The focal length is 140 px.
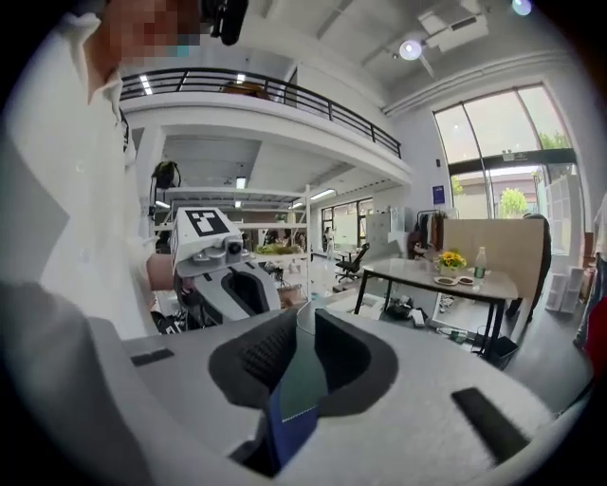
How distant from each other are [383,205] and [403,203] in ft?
2.234

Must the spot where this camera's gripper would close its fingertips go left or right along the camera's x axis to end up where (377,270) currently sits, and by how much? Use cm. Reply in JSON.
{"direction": "right", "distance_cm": 63.4}

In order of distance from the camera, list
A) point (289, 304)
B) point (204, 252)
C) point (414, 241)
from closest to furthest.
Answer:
1. point (204, 252)
2. point (289, 304)
3. point (414, 241)

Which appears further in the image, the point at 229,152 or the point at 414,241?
the point at 414,241

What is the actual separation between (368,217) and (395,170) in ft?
5.650

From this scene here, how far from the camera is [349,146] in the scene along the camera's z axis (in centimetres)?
236.3

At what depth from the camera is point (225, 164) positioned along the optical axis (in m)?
2.755

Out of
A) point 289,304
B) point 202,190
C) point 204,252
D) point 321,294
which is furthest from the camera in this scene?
point 321,294

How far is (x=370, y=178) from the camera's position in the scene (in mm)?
4038

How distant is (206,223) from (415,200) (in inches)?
180.24

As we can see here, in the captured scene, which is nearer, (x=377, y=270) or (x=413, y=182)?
(x=377, y=270)

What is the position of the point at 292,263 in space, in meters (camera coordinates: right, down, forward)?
(-0.234, 0.444, 2.476)

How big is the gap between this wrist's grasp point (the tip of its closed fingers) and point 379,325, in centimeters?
6.2

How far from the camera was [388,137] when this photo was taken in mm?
3172

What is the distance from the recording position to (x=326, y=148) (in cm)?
215.5

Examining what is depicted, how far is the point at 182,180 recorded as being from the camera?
2926mm

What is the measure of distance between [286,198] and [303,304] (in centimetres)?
184.0

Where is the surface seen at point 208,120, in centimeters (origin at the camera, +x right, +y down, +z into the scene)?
(-123.5, -149.4, 128.0)

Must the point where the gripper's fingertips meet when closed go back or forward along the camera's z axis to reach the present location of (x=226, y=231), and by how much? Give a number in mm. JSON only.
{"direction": "forward", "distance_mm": 79}

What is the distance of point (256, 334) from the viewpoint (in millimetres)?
65

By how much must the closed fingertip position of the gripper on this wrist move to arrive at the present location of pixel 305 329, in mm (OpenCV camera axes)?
(7, 953, 1302)

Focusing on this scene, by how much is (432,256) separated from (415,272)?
103.85 inches

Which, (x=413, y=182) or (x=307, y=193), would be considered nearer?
(x=307, y=193)

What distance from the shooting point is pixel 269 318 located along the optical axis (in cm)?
8.5

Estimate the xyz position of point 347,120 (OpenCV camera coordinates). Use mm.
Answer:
(923, -2615, 2563)

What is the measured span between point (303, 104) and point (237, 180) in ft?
7.066

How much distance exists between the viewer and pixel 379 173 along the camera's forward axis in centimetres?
307.1
